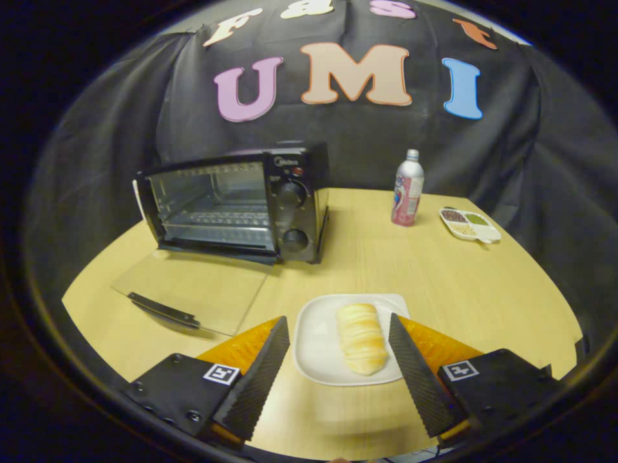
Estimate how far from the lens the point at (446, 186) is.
24.6 inches

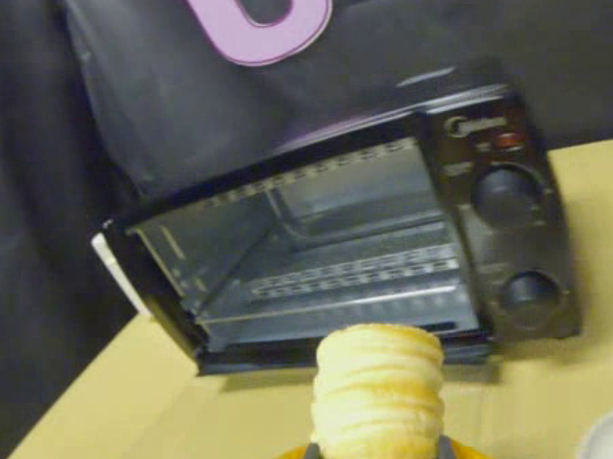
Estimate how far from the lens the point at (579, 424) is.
7.9 inches

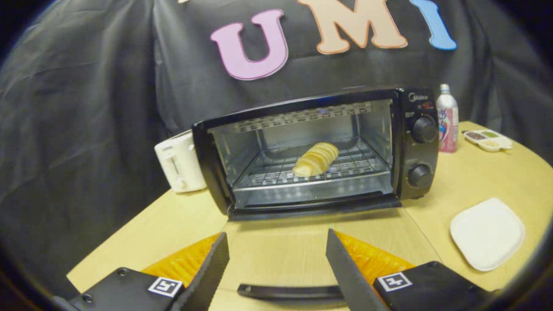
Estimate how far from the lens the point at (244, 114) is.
9.7 inches

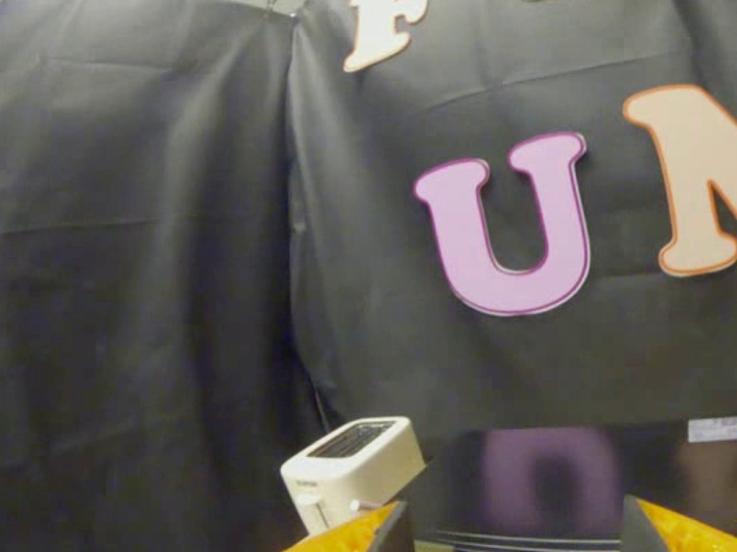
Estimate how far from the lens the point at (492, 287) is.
28.3 inches

